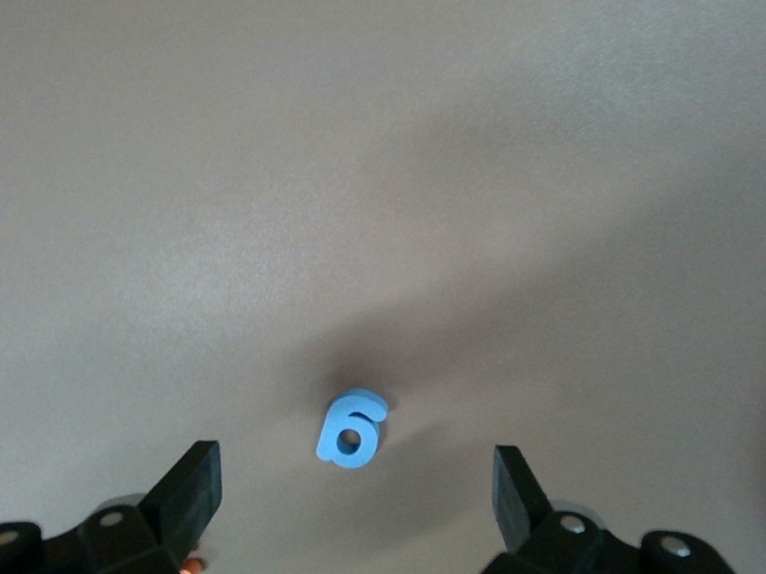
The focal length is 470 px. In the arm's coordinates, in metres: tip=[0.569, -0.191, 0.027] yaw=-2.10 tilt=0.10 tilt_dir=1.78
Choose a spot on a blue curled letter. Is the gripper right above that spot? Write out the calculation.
Blue curled letter: pixel (357, 409)
Where the gripper would land: (366, 433)
Error right in the image ≈ -0.003 m
Error up in the image ≈ 0.011 m
Image right, in the arm's axes = (cos(yaw), sin(yaw)) = (cos(-2.10), sin(-2.10)) = (-0.505, -0.863)
Image up, in the arm's axes = (-sin(yaw), cos(yaw)) = (0.863, -0.505)
Move = error right · image right + error up · image up = -0.003 · (-0.505, -0.863) + 0.011 · (0.863, -0.505) = (0.011, -0.003) m
Goal = tip + move = (0.569, -0.191) + (0.011, -0.003) = (0.580, -0.194) m
Distance to move = √(0.011² + (-0.003)²) = 0.011 m
Lined up (within 0.02 m)? 0.011 < 0.02, so yes
